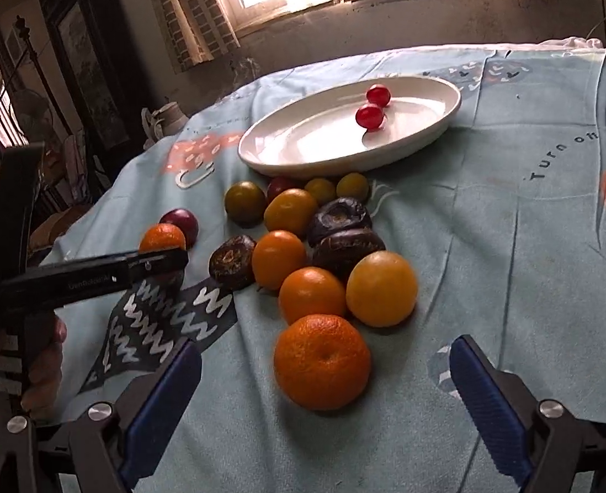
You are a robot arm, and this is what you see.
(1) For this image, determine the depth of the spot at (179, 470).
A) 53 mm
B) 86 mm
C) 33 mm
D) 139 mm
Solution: D
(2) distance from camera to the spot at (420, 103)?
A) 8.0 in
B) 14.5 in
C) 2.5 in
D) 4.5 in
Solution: B
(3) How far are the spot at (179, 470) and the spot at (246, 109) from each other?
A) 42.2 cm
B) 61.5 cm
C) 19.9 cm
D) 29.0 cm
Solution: B
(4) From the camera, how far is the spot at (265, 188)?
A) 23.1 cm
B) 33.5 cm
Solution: B
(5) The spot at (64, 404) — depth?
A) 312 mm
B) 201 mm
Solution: B
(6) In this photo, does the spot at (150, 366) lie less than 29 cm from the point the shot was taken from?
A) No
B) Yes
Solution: B
